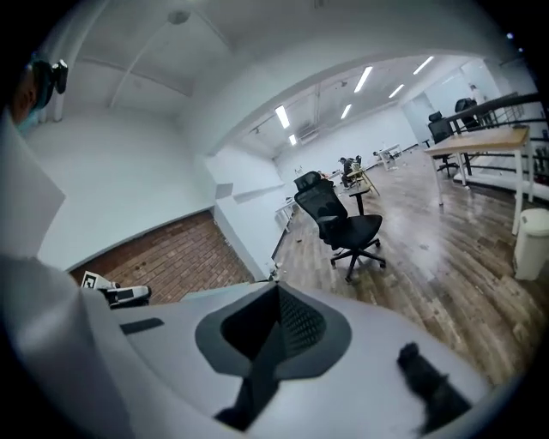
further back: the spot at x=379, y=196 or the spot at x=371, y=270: spot at x=379, y=196
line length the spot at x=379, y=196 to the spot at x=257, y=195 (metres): 3.00
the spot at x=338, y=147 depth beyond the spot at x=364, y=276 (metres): 4.11
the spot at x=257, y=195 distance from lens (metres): 3.44
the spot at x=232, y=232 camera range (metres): 1.75
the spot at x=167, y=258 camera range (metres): 0.98
